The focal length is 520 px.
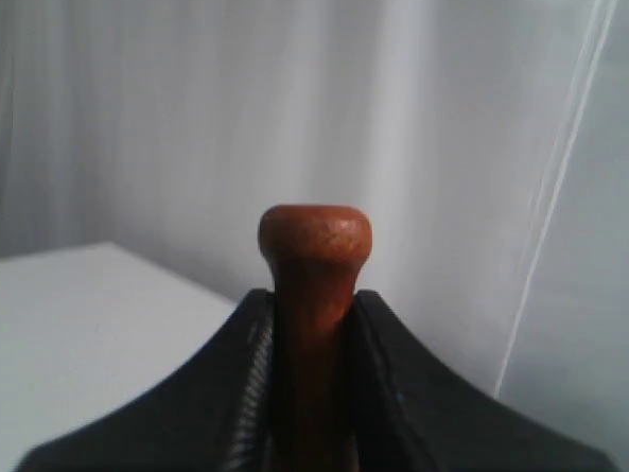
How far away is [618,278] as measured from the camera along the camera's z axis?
614 mm

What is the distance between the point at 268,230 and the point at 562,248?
0.619 metres

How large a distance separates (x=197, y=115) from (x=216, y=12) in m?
0.182

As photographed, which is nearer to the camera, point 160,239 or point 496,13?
point 496,13

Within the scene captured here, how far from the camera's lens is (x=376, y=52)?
2.389ft

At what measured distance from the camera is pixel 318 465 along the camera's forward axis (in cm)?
10.4

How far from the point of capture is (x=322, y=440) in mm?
101

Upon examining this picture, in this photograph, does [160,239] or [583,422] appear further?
[160,239]

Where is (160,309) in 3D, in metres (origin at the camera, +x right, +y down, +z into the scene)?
(-0.242, 0.115, 0.828)

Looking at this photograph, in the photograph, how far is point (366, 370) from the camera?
3.22 inches

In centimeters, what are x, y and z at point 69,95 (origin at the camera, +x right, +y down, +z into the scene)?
(-57.0, -32.6, 120.1)

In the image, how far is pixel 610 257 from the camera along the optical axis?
0.616 metres

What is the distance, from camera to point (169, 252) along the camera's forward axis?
1.059 metres

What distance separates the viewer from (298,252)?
0.342ft

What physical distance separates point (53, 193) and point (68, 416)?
899 millimetres

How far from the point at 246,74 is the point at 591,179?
0.545 m

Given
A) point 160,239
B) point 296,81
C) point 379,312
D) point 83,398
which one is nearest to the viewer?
point 379,312

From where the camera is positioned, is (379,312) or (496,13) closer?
(379,312)

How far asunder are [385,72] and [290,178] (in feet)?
0.761

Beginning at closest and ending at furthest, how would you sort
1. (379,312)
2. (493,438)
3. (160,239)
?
(493,438)
(379,312)
(160,239)

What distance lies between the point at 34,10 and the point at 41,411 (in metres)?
1.070

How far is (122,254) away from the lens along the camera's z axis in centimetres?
106.8

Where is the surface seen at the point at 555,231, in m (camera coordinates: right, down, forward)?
(0.292, -0.006, 0.645)
